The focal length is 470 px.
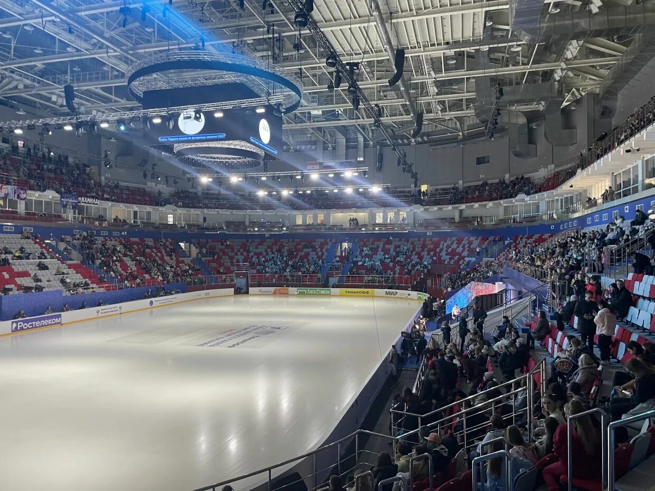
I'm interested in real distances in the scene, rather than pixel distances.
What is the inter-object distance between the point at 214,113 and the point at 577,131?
67.4ft

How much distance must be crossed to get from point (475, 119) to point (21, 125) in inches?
1157

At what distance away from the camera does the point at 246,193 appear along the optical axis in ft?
153

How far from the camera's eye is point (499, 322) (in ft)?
49.2

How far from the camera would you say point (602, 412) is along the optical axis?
11.1 ft

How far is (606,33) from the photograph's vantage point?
1415 cm

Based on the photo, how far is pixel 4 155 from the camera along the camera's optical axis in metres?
28.3

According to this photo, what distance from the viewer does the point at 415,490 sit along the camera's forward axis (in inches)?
184

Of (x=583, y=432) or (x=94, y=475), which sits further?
(x=94, y=475)

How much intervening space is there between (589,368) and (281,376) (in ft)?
28.6

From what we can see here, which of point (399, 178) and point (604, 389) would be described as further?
point (399, 178)

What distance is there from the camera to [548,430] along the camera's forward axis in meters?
4.21

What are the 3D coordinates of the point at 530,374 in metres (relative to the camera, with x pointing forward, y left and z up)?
(5.61, -2.44, -1.55)

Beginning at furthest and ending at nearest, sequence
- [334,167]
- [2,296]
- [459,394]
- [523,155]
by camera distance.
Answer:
[334,167]
[523,155]
[2,296]
[459,394]

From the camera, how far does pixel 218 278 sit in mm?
38312

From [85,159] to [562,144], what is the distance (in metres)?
33.0

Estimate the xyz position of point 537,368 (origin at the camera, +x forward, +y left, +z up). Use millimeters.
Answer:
(6512, -2931, -1722)

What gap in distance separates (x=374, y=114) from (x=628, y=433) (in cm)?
1843

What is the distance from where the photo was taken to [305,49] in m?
19.9

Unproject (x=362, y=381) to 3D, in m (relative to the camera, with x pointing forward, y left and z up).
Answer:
(12.09, -0.90, -3.54)

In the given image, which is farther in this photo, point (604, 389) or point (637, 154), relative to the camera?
point (637, 154)

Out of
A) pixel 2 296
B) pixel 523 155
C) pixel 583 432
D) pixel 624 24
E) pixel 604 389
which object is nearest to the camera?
pixel 583 432

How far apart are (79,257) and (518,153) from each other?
96.9ft
